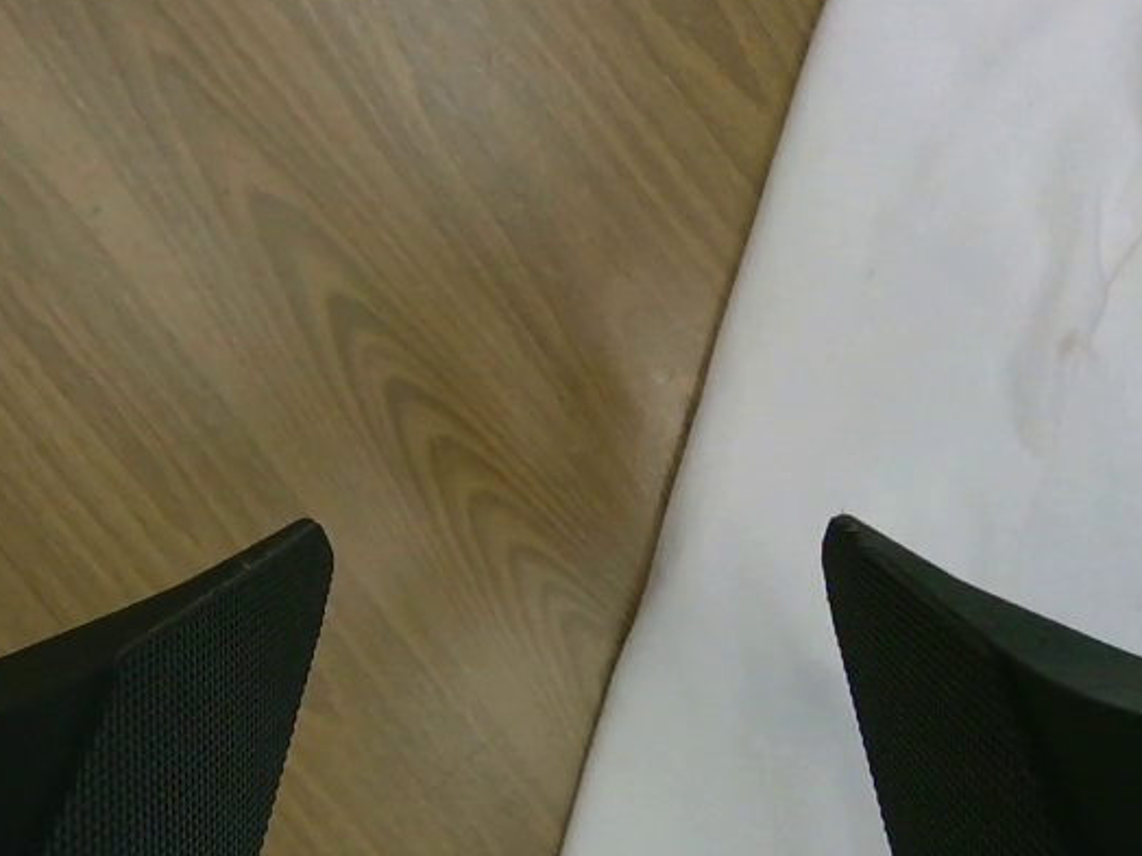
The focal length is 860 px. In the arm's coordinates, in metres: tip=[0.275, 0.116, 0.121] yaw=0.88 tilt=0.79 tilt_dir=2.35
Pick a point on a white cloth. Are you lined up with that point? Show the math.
White cloth: at (999, 353)
Spot straight below the gripper: (549, 460)
Offset right in the picture ≈ 0.139 m
Offset up in the picture ≈ 0.029 m
Picture right, in the arm's axes = (cos(yaw), sin(yaw)) = (cos(0.88), sin(0.88)) = (0.637, 0.771)
Picture up, in the arm's axes = (-sin(yaw), cos(yaw)) = (-0.771, 0.637)
Move = offset right × picture right + offset up × picture up = 0.139 × (0.637, 0.771) + 0.029 × (-0.771, 0.637) = (0.066, 0.126) m
New position = tip + move = (0.275, 0.116) + (0.066, 0.126) = (0.341, 0.242) m
Distance to move = √(0.066² + 0.126²) = 0.142 m
Lined up (within 0.02 m)? 0.142 ≥ 0.02, so no
